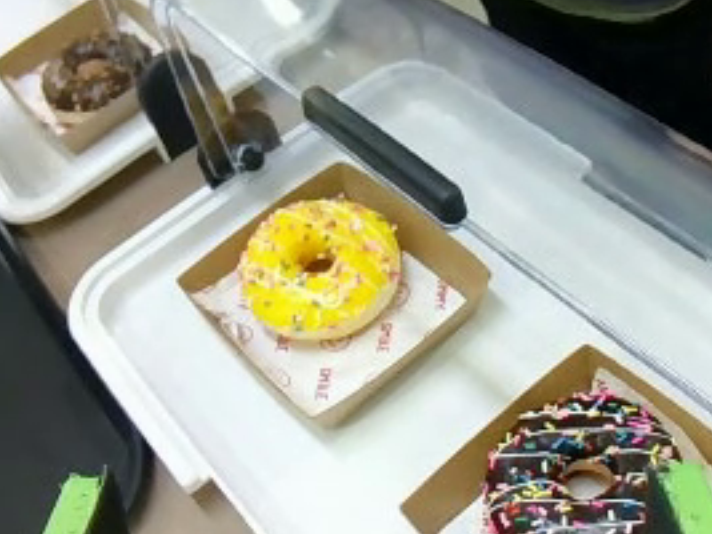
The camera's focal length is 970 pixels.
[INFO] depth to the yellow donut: 22 in
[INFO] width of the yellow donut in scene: 4 in
